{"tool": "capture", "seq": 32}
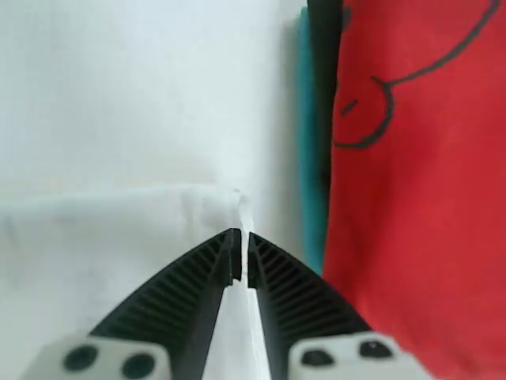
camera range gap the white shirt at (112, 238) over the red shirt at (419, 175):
67 mm
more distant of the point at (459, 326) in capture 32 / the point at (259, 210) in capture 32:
The point at (259, 210) in capture 32
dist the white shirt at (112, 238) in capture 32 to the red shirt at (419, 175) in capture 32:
141 mm
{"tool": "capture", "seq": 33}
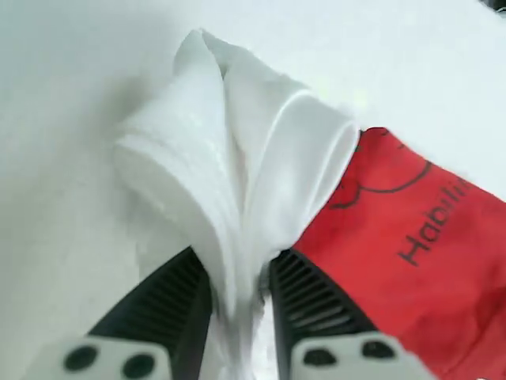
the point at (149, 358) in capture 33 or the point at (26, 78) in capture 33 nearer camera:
The point at (149, 358) in capture 33
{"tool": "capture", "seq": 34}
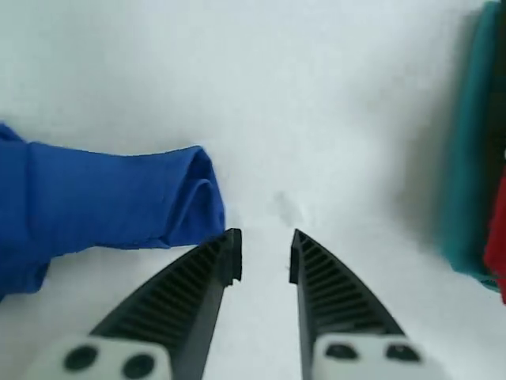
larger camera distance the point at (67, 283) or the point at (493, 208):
The point at (67, 283)
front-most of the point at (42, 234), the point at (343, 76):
The point at (42, 234)
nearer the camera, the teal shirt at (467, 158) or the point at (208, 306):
The point at (208, 306)
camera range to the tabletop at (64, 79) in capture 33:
253 mm
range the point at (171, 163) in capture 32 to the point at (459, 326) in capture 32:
132 mm
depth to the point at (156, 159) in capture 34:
178 mm
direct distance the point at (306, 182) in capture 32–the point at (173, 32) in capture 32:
92 mm
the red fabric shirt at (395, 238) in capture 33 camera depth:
239 mm
